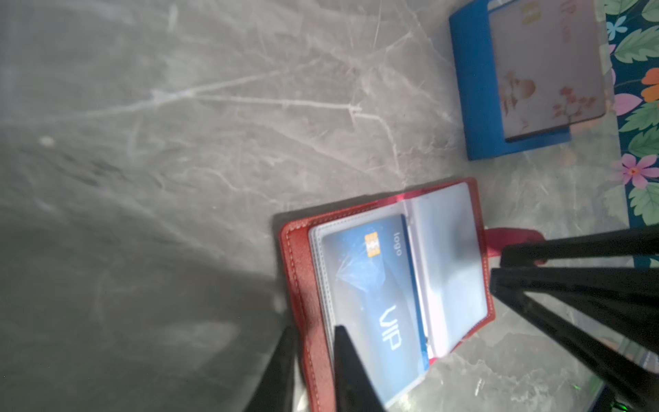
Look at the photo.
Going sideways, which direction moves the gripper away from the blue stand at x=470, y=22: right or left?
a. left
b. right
a.
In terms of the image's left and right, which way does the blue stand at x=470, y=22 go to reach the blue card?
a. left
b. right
a.
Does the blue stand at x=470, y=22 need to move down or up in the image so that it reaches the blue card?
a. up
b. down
b.
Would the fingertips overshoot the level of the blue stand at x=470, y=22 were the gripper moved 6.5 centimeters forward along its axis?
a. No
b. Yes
a.
